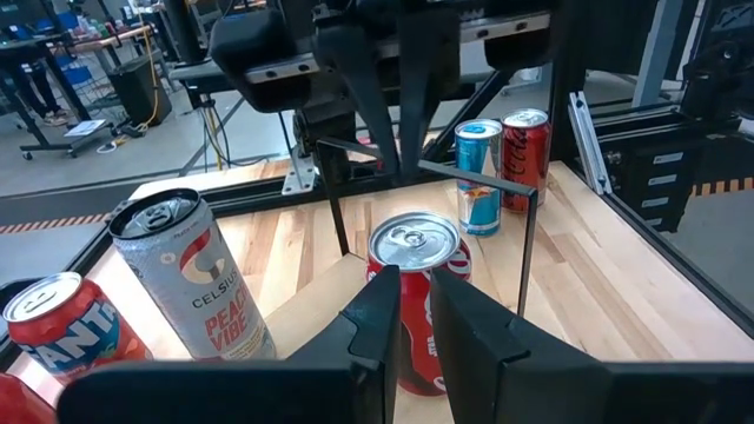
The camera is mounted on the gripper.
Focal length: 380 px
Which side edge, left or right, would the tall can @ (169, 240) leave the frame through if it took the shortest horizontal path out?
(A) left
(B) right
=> A
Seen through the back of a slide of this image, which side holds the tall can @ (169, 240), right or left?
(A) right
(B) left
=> A
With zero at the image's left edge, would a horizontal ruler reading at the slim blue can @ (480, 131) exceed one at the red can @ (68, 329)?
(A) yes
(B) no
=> A
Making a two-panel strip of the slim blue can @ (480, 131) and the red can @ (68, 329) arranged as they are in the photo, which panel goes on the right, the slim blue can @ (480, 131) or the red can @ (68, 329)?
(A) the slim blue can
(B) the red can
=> A
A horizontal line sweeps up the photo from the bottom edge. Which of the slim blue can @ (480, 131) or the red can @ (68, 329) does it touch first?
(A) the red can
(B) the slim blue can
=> A
